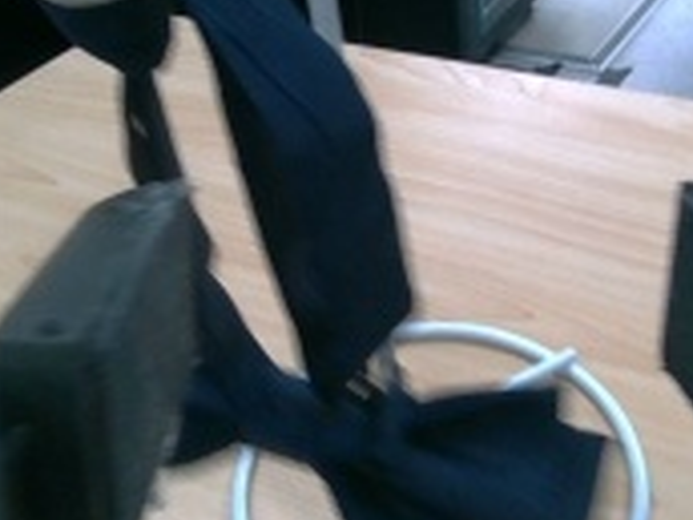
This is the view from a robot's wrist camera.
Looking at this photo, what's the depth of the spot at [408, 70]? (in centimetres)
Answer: Around 51.9 cm.
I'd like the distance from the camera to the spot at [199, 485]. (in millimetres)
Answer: Around 309 mm.
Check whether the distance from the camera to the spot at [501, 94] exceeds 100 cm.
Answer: Nope.
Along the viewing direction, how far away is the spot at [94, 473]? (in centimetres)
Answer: Around 7.1 cm.
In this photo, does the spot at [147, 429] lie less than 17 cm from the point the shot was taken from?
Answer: Yep.
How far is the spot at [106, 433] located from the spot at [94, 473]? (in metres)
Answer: Around 0.003 m.
